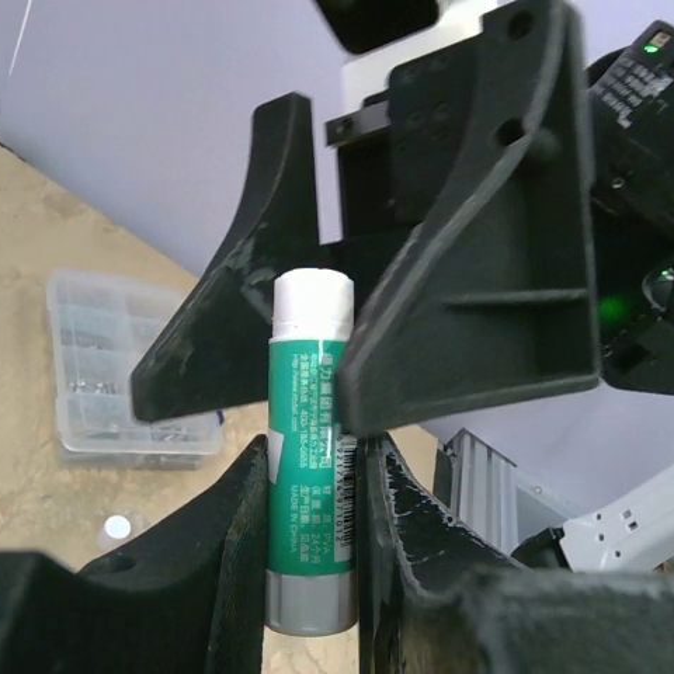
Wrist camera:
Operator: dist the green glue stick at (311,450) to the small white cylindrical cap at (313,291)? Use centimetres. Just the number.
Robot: 3.2
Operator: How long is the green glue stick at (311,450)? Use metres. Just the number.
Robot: 0.071
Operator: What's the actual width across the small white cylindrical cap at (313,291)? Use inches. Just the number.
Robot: 0.6
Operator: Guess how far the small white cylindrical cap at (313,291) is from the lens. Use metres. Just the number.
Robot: 0.123
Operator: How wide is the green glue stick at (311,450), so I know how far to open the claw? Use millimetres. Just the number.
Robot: 17
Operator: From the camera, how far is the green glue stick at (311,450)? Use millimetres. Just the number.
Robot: 118
